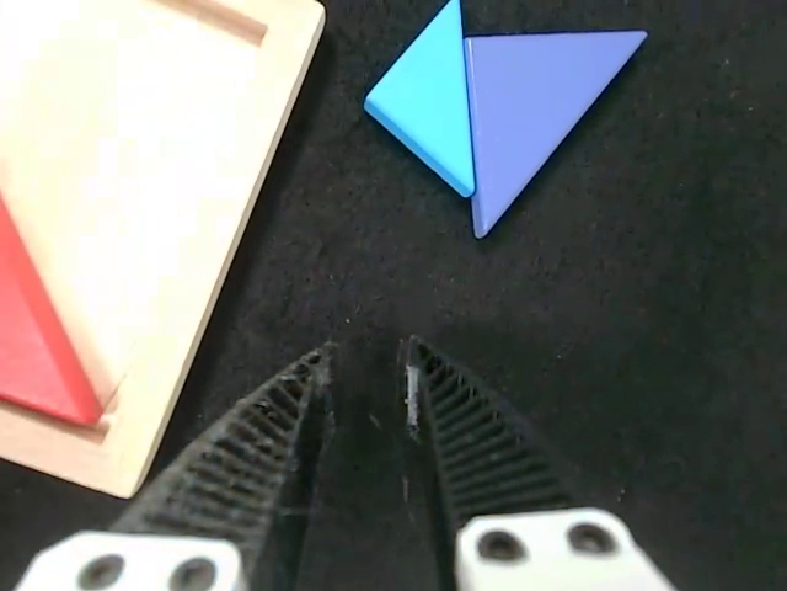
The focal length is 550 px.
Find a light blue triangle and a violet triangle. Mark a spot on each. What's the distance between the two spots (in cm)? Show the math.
Light blue triangle: at (429, 100), depth ≈ 13.8 cm
Violet triangle: at (541, 92), depth ≈ 14.2 cm
Difference across the image ≈ 2.9 cm
Depth difference = 14.2 - 13.8 = 0.4 cm
Total distance = √(difference across the image² + depth difference²) = √(2.9² + 0.4²) = 2.9 cm
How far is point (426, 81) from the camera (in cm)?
13.7
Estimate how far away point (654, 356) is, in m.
0.154
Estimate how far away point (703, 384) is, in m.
0.156
